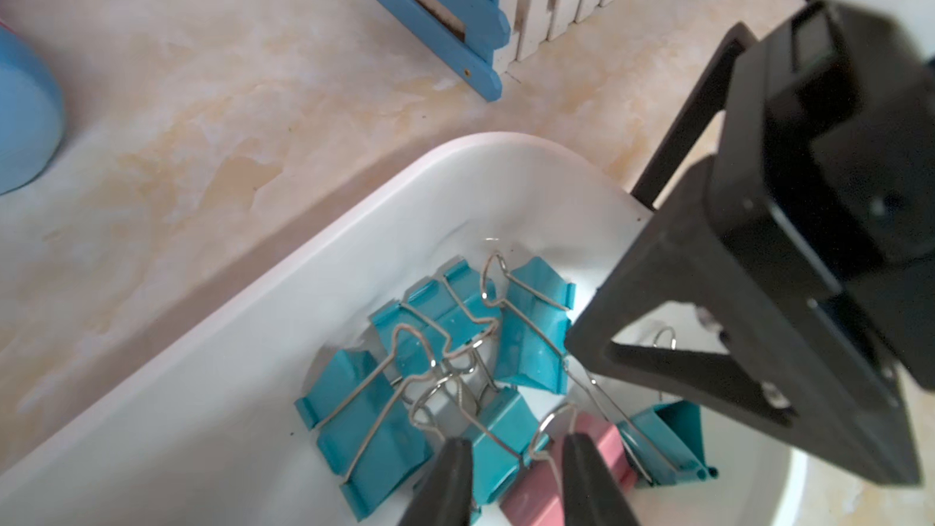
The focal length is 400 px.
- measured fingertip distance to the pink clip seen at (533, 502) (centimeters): 7
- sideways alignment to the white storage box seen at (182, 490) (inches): left: 5
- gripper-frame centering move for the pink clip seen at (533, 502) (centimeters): right: 1, down: 6
